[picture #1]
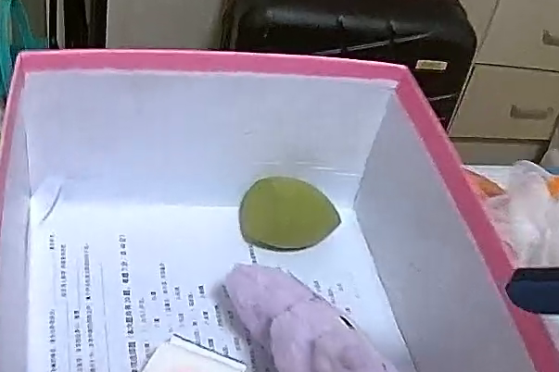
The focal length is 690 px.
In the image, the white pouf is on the right.
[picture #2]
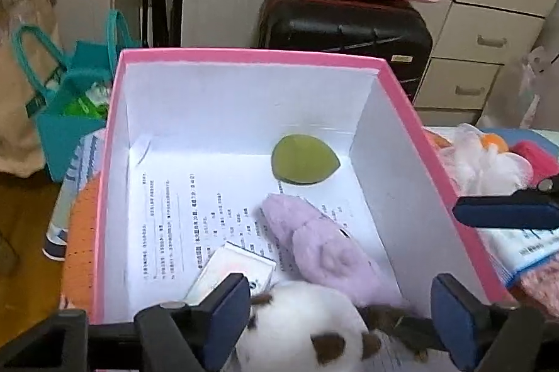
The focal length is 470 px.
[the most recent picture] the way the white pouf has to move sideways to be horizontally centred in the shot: left.
